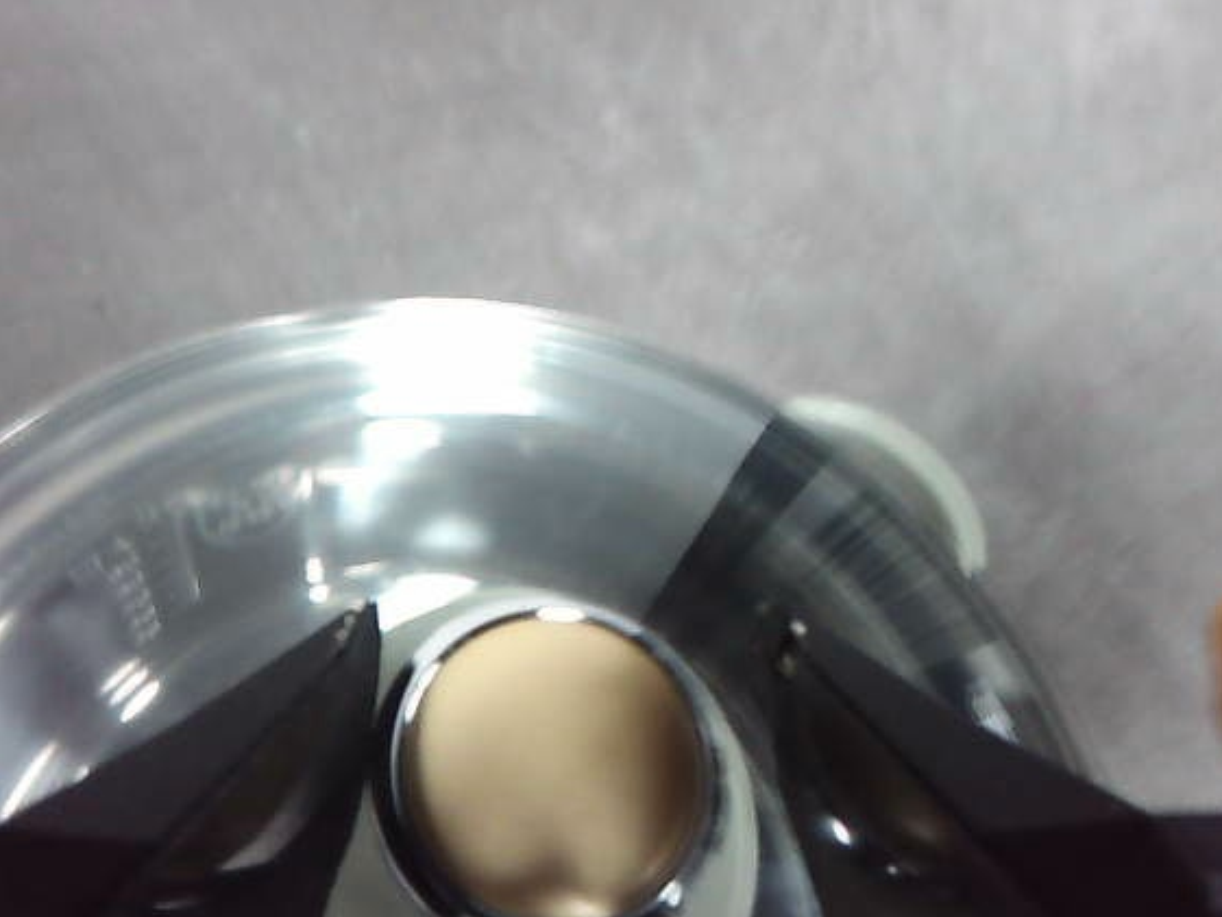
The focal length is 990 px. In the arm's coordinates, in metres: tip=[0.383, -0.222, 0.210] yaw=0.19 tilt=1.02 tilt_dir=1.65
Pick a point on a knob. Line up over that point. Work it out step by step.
Knob: pixel (550, 769)
Going straight down, the gripper lands at: (566, 639)
Gap right in the image ≈ -0.002 m
Gap up in the image ≈ -0.018 m
Image right, in the arm's axes = (cos(yaw), sin(yaw)) = (cos(0.19), sin(0.19)) = (0.982, 0.189)
Image up, in the arm's axes = (-sin(yaw), cos(yaw)) = (-0.189, 0.982)
Move = gap right · image right + gap up · image up = -0.002 · (0.982, 0.189) + (-0.018) · (-0.189, 0.982) = (0.001, -0.018) m
Target = tip + move = (0.383, -0.222) + (0.001, -0.018) = (0.384, -0.240) m
Length of the move = √(0.001² + (-0.018)²) = 0.018 m
Already lined up (within 0.02 m)? 0.018 < 0.02, so yes
